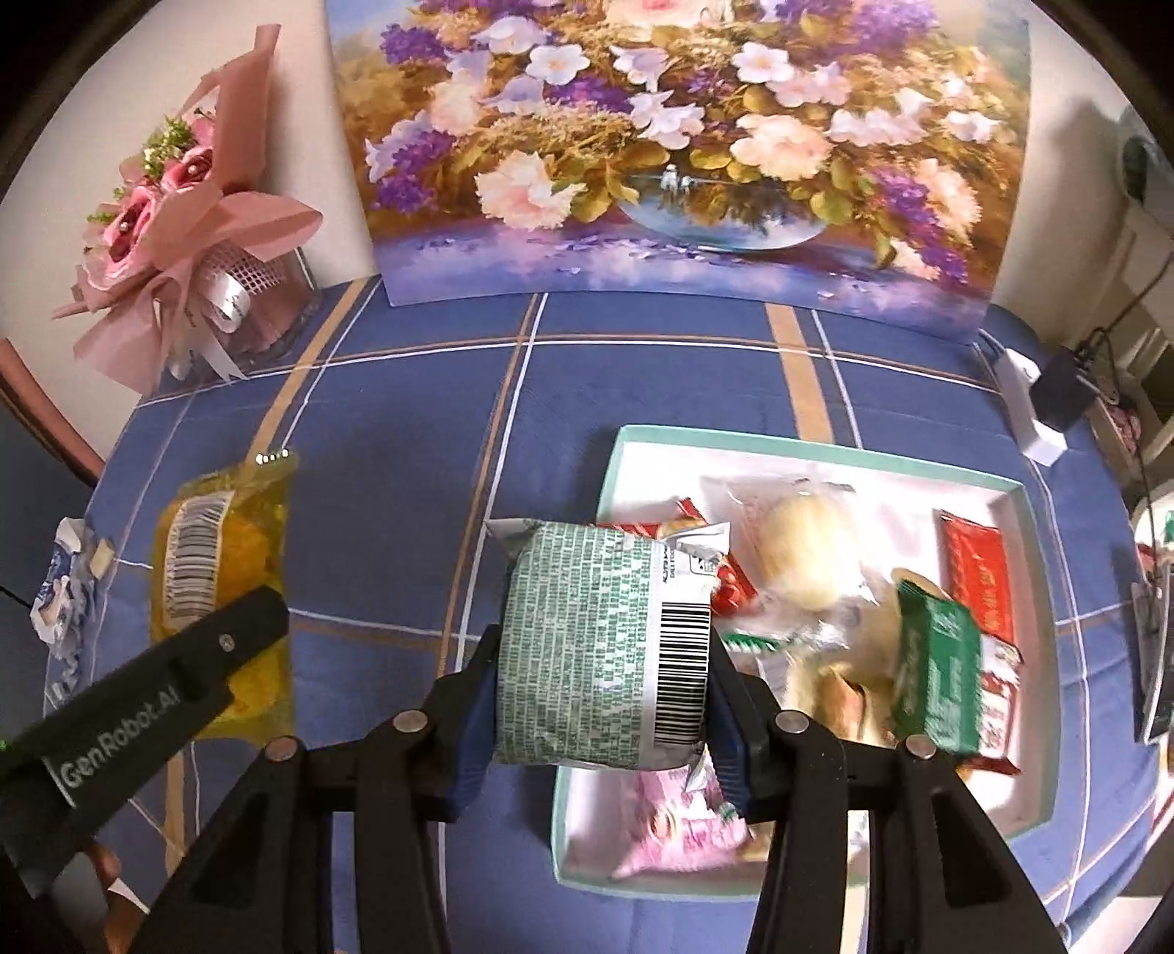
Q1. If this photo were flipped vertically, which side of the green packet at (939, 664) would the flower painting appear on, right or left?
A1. Left

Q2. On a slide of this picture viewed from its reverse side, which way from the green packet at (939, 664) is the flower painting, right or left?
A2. Right

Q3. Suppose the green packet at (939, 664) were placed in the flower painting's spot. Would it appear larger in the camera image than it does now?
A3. No

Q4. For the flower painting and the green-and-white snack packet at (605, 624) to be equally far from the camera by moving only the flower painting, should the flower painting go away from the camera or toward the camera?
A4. Toward the camera

